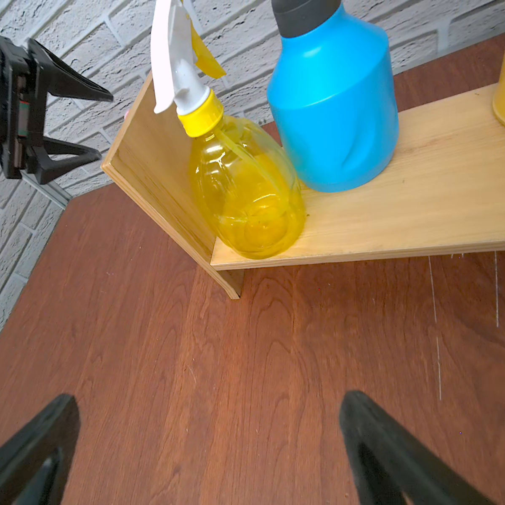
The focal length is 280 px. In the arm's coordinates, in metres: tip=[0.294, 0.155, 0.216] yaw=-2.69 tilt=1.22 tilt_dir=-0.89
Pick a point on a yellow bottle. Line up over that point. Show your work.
Yellow bottle: at (246, 190)
Where the gripper would land: (344, 466)
Offset right in the picture: about 0.000 m
Offset up in the picture: about 0.159 m
Picture right, in the arm's axes = (cos(yaw), sin(yaw)) = (cos(-2.69), sin(-2.69)) = (-0.900, -0.436)
Picture up, in the arm's axes = (-sin(yaw), cos(yaw)) = (0.436, -0.900)
Move = offset right * picture right + offset up * picture up = 0.000 * (-0.900, -0.436) + 0.159 * (0.436, -0.900) = (0.069, -0.143) m
New position = tip + move = (0.294, 0.155) + (0.069, -0.143) = (0.363, 0.012) m
Distance to move = sqrt(0.069^2 + (-0.143)^2) = 0.159 m
Already lined up (within 0.02 m)? 0.159 >= 0.02, so no
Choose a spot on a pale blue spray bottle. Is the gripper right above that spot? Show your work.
Pale blue spray bottle: at (331, 86)
Where the gripper would land: (344, 466)
Offset right in the picture: about 0.081 m (measured in the arm's xy plane; from this camera angle, the point appears left of the landing spot)
Offset up in the picture: about 0.190 m
Picture right, in the arm's axes = (cos(yaw), sin(yaw)) = (cos(-2.69), sin(-2.69)) = (-0.900, -0.436)
Picture up, in the arm's axes = (-sin(yaw), cos(yaw)) = (0.436, -0.900)
Move = offset right * picture right + offset up * picture up = 0.081 * (-0.900, -0.436) + 0.190 * (0.436, -0.900) = (0.010, -0.206) m
New position = tip + move = (0.294, 0.155) + (0.010, -0.206) = (0.304, -0.051) m
Distance to move = sqrt(0.010^2 + (-0.206)^2) = 0.206 m
Lined up (within 0.02 m)? 0.206 >= 0.02, so no
